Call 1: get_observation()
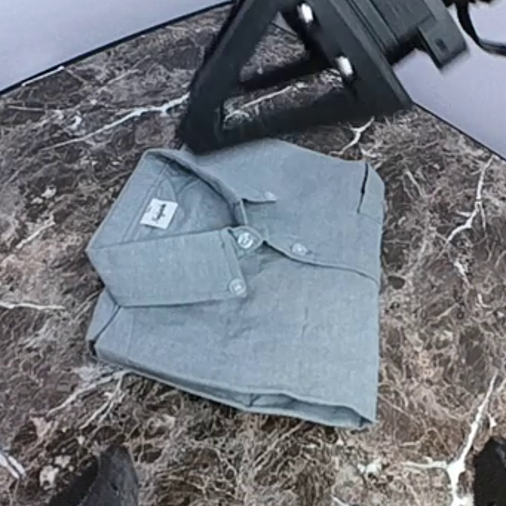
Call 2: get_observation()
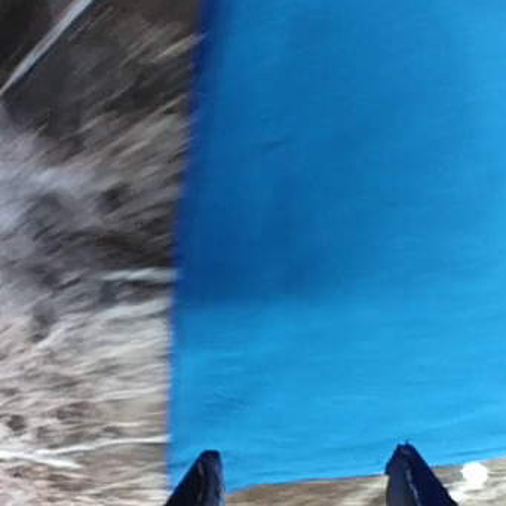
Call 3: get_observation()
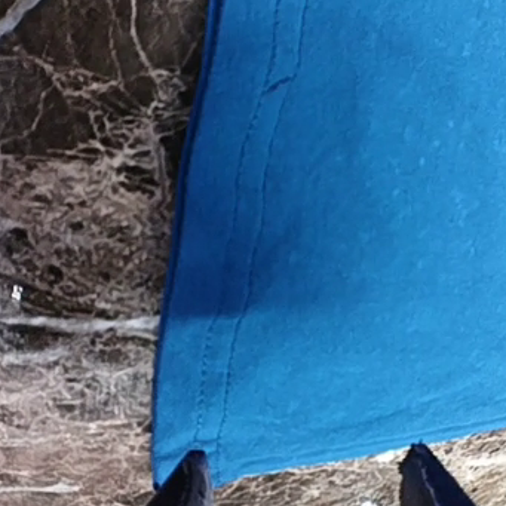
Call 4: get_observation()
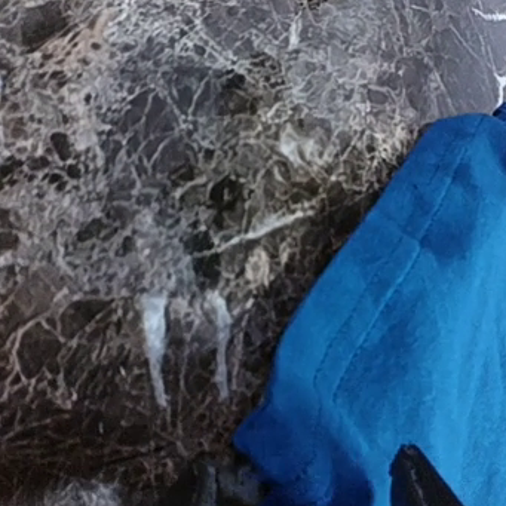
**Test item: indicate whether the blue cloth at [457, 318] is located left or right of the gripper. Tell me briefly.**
Right!

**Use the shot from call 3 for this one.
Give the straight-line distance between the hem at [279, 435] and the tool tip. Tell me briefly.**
The fingertips are 4.6 cm from the hem at [279, 435].

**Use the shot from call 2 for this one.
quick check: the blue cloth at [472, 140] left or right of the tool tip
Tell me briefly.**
Right!

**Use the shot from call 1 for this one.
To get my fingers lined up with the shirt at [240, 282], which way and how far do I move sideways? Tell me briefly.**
4.4 cm left.

